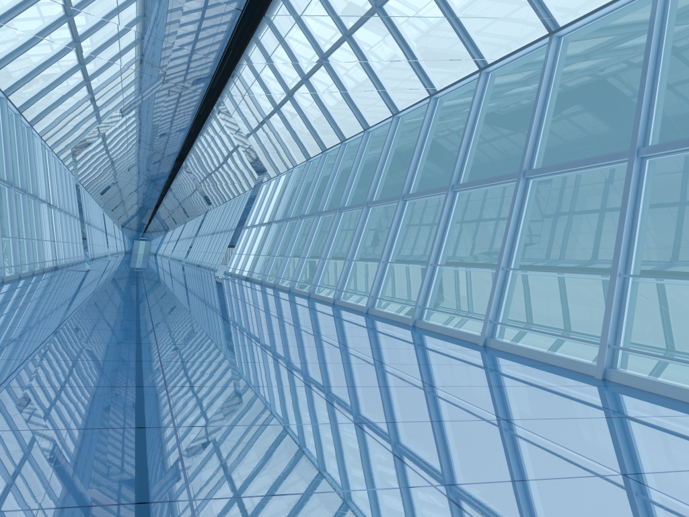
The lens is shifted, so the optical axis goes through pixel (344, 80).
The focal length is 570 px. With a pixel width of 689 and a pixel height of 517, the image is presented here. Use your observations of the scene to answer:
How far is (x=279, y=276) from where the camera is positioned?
1813 centimetres

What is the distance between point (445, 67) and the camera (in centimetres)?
1015

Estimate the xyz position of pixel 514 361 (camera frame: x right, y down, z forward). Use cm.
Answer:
(180, 297, 603)

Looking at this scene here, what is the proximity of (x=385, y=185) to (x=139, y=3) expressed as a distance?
92.9ft

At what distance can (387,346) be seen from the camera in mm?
6503

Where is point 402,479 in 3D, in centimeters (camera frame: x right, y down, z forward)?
(25, 173, 247)

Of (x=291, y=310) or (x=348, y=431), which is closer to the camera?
(x=348, y=431)

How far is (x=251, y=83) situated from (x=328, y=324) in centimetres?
397

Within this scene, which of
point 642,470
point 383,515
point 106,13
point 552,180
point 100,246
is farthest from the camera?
point 552,180

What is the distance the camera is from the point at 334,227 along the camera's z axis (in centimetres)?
1506

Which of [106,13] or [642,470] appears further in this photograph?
[106,13]

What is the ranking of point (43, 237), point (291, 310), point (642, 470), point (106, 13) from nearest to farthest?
point (642, 470) → point (106, 13) → point (291, 310) → point (43, 237)

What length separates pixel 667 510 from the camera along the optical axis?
2323 mm

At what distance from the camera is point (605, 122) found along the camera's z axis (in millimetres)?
48407

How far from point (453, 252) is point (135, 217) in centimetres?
3417

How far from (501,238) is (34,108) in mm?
32081

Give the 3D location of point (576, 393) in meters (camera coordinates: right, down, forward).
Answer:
(1.86, 2.50, 4.56)

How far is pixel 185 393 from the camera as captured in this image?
3.71m

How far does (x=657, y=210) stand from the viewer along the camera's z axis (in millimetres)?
47268

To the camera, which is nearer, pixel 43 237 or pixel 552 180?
pixel 43 237

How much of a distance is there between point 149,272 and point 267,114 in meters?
13.6

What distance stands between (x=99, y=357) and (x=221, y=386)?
138cm

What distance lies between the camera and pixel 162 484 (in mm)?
2246
